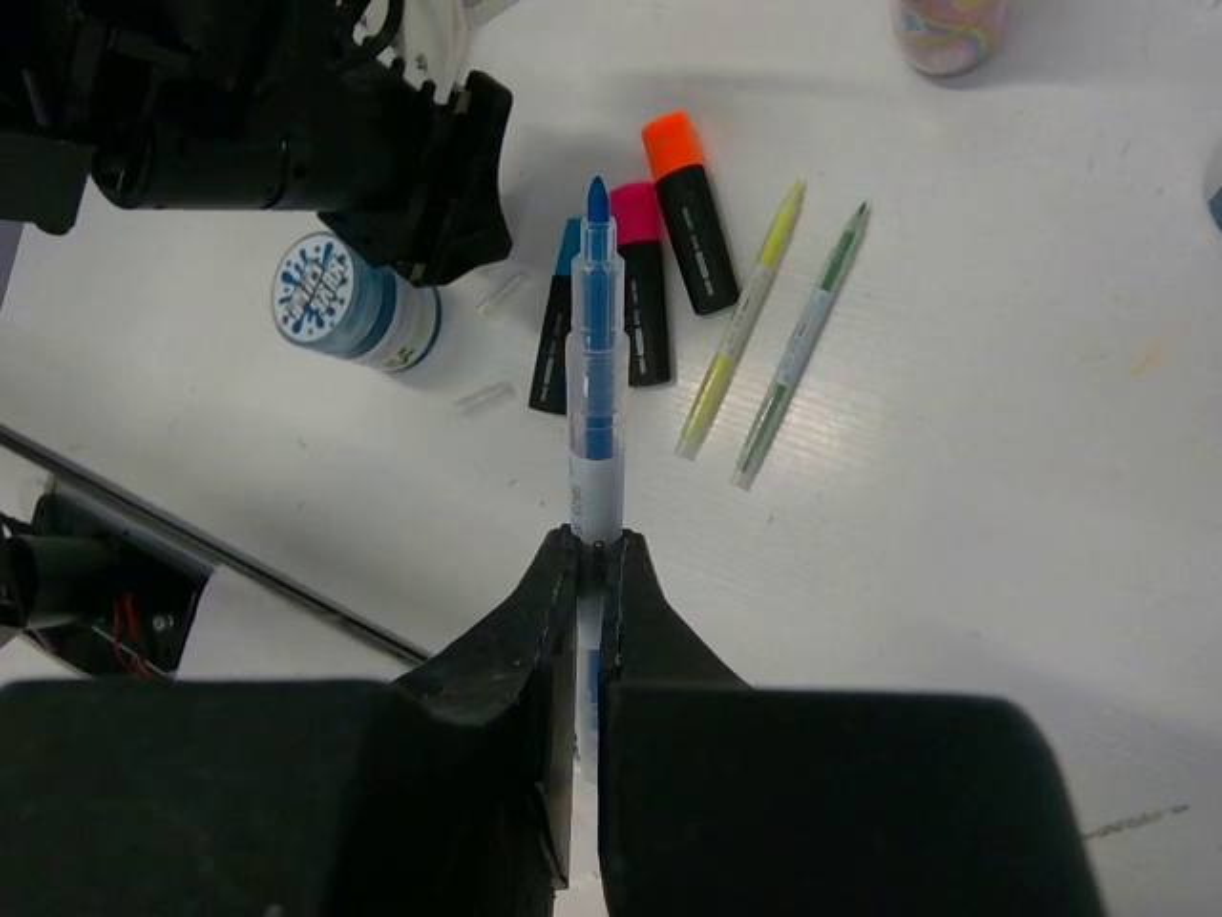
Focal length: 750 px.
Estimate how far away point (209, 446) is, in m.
0.526
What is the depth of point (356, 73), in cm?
29.3
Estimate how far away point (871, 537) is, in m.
0.340
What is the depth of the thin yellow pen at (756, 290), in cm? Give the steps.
Physical size ≈ 14.6 cm
Edge pixels: (684, 457), (803, 184)
Size in pixels = √((803 - 684)² + (457 - 184)²) = 298 px
Distance = focal length × physical size / size in pixels = 750 × 14.6 / 298 = 36.7 cm
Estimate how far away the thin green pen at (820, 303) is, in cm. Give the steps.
Physical size ≈ 14.7 cm
Edge pixels: (740, 485), (865, 202)
Size in pixels = √((865 - 740)² + (485 - 202)²) = 309 px
Distance = focal length × physical size / size in pixels = 750 × 14.7 / 309 = 35.7 cm
